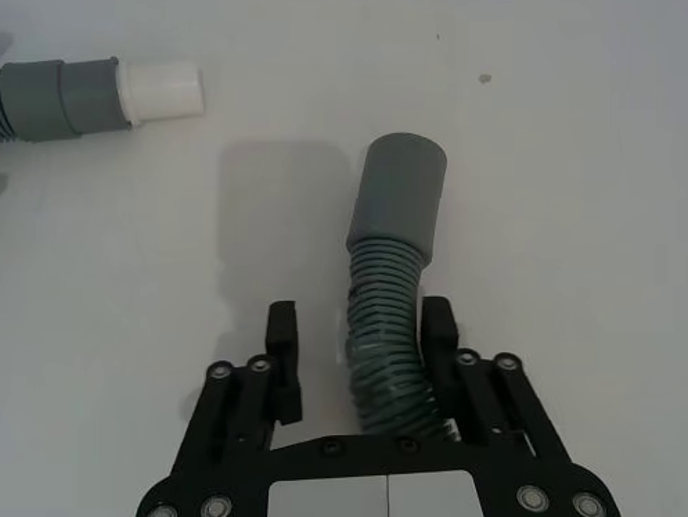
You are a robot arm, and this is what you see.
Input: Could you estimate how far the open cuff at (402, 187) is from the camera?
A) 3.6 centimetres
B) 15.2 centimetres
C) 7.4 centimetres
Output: B
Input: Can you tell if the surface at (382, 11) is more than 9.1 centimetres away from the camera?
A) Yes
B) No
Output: A
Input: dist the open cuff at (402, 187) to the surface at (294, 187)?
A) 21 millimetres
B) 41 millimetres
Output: B
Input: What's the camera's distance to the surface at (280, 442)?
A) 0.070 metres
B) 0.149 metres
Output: B
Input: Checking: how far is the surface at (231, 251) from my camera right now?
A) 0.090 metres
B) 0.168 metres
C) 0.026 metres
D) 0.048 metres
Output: B
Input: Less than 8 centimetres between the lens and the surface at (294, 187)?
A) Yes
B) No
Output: B
